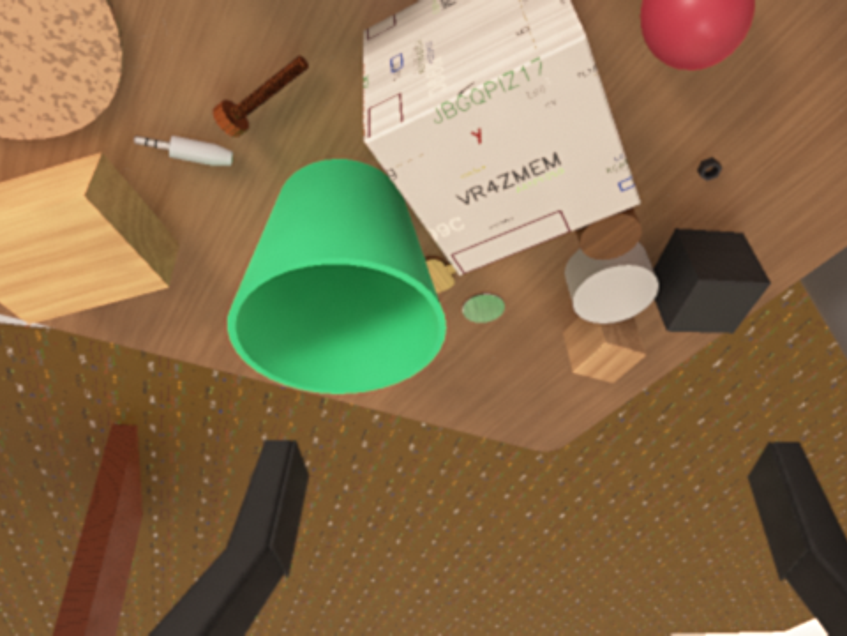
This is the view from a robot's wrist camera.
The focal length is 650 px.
**Say the depth of the box at (493, 124). I need it in mm. Roughly is fine. Return JSON.**
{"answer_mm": 202}

**What's nearer the fingertips, the coin at (484, 308) or the cup? Return JSON.**
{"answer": "cup"}

**From fingertips to the bolt, what's the distance, in mm? Roughly is fine. Return JSON.**
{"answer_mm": 195}

**What advance is still needed to bring the fingertips level with the ball, in mm? Roughly is fine. Return JSON.**
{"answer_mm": 156}

**Would lining up on the plug mean heading right? Return JSON.**
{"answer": false}

**Is the cylinder at (611, 285) left or right of the robot hand? Return JSON.**
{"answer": "right"}

**The ball — left of the gripper or not? Return JSON.**
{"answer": false}

